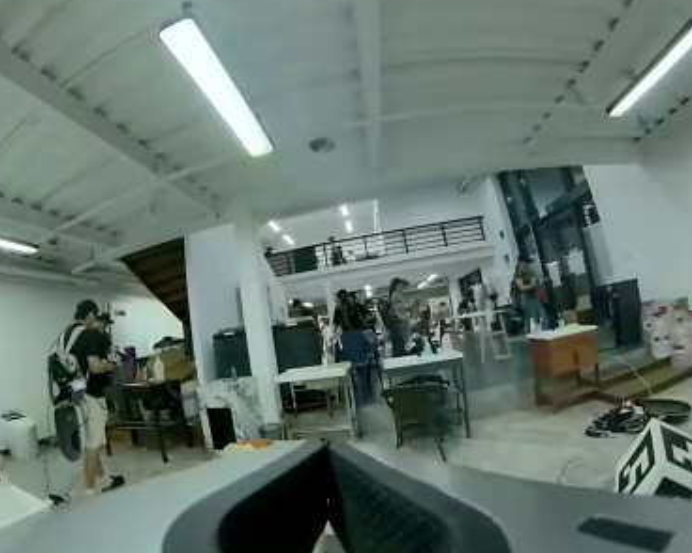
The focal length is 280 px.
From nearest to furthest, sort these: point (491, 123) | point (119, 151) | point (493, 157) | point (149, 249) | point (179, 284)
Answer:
point (119, 151) → point (491, 123) → point (493, 157) → point (149, 249) → point (179, 284)

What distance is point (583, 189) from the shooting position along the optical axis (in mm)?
4594

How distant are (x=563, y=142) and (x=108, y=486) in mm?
6526

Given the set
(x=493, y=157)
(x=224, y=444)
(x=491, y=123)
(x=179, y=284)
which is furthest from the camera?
(x=179, y=284)

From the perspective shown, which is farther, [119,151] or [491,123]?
[491,123]

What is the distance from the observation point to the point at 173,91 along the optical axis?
169.7 cm

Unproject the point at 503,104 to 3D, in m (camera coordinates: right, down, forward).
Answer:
(1.433, -1.592, 2.263)

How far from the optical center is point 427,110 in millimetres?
2255

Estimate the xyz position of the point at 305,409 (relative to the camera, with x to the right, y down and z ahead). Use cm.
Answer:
(-46.1, 153.3, 304.5)

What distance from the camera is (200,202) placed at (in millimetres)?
3024

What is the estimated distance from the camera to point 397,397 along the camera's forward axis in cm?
215.2

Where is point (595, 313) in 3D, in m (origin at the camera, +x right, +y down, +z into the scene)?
(4.278, 0.533, 4.009)

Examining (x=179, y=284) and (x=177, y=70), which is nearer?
(x=177, y=70)

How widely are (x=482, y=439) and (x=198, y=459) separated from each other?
9.816 ft

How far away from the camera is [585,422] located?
2.057 metres

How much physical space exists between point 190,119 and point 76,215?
7.470 ft

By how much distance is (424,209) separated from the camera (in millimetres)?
4841

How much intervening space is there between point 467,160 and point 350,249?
2.240 m

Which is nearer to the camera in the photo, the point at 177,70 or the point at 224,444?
the point at 177,70

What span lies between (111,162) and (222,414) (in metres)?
2.713

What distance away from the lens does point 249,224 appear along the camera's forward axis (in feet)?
10.784

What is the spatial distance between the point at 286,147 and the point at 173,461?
143.18 inches

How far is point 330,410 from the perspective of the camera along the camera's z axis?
2818 millimetres
